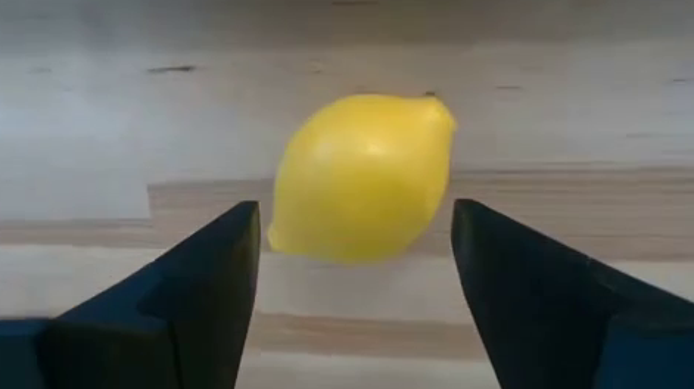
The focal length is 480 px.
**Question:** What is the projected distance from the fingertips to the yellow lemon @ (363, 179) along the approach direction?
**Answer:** ~2.5 centimeters

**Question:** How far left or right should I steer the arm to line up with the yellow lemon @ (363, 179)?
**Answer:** right: 0.2 centimeters

